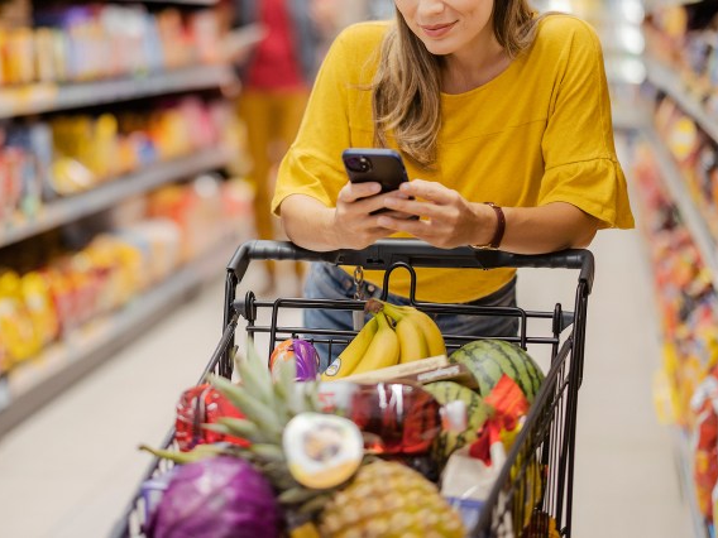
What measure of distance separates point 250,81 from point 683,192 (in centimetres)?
233

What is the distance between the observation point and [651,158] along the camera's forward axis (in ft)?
19.0

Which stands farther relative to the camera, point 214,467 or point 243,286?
point 243,286

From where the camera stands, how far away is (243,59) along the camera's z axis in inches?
208

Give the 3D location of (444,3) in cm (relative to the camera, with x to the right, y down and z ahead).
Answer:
(12, -36, 141)

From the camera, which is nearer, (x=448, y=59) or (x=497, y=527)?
(x=497, y=527)

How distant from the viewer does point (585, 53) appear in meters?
1.52

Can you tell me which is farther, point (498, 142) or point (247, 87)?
point (247, 87)

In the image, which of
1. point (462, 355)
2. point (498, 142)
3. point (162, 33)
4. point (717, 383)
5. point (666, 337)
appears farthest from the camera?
point (162, 33)

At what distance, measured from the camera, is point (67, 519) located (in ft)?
9.29

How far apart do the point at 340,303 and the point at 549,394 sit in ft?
1.17

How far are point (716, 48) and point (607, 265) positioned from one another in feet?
8.04

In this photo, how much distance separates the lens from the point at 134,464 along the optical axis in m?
3.18

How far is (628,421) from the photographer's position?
3434 millimetres

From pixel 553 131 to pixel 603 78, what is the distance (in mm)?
111

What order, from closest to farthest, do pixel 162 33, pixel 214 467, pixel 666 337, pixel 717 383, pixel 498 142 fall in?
pixel 214 467
pixel 498 142
pixel 717 383
pixel 666 337
pixel 162 33

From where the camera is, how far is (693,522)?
8.68 ft

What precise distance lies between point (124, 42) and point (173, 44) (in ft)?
2.33

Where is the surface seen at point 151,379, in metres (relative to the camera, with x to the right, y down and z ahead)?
(-0.80, 0.42, 3.99)

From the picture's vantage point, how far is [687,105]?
365 cm

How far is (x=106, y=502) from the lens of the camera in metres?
2.91

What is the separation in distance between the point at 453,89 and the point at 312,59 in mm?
3753

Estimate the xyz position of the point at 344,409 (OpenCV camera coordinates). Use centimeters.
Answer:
(-2, 15, 109)
